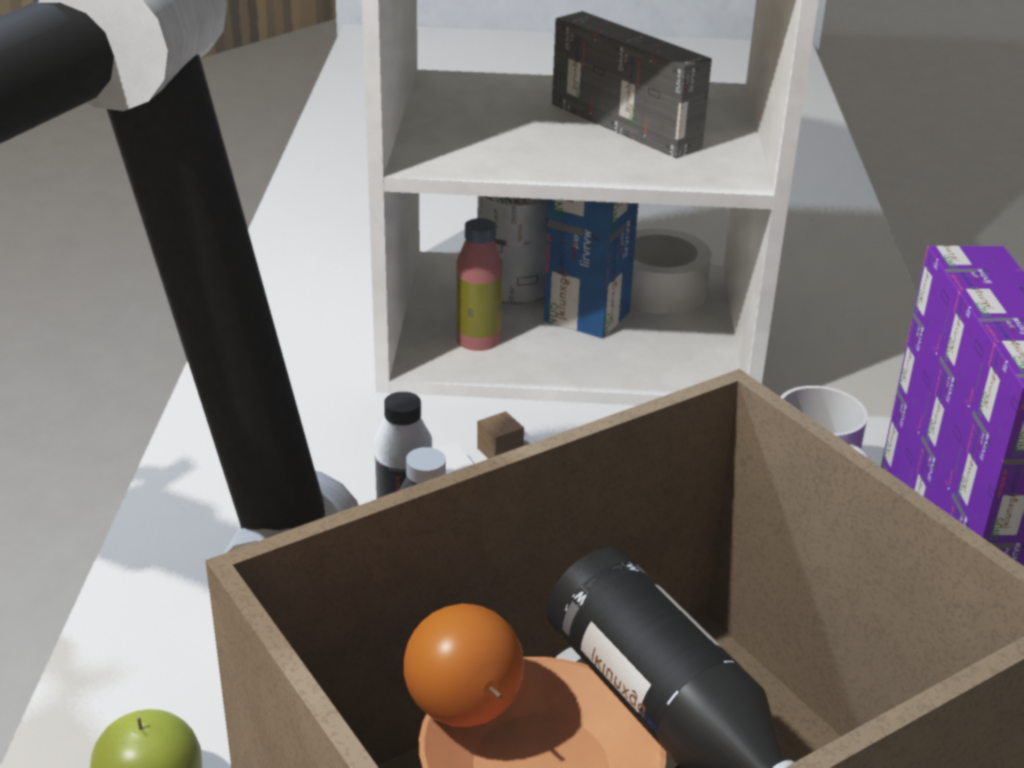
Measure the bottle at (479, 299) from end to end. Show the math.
Physical span ≈ 13.5 cm
Opposite edges: (479, 218), (479, 350)
Span in pixels = 350 − 218 = 132 px
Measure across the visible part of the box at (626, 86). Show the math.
Physical span ≈ 9.5 cm
Opposite edges: (611, 130), (646, 34)
Span in pixels = √((646 − 611)² + (130 − 34)²) = 102 px
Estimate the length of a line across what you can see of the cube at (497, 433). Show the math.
Physical span ≈ 4.3 cm
Opposite edges: (477, 441), (521, 425)
Span in pixels = √((521 − 477)² + (441 − 425)²) = 47 px
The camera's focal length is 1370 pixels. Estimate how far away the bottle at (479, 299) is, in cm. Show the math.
Depth = focal length × physical span / span in pixels = 1370 × 13.5 / 132 = 140.1 cm
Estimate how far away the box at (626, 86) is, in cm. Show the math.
Depth = focal length × physical span / span in pixels = 1370 × 9.5 / 102 = 127.6 cm
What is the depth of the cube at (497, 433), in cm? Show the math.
Depth = focal length × physical span / span in pixels = 1370 × 4.3 / 47 = 125.3 cm
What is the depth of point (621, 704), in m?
0.82
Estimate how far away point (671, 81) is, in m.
1.23
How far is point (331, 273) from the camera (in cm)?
153.0
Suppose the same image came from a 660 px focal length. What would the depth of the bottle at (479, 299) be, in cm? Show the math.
Depth = focal length × physical span / span in pixels = 660 × 13.5 / 132 = 67.5 cm
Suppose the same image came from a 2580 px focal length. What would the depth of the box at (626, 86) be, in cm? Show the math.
Depth = focal length × physical span / span in pixels = 2580 × 9.5 / 102 = 240.3 cm
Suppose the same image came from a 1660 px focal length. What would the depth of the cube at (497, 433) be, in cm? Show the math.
Depth = focal length × physical span / span in pixels = 1660 × 4.3 / 47 = 151.9 cm
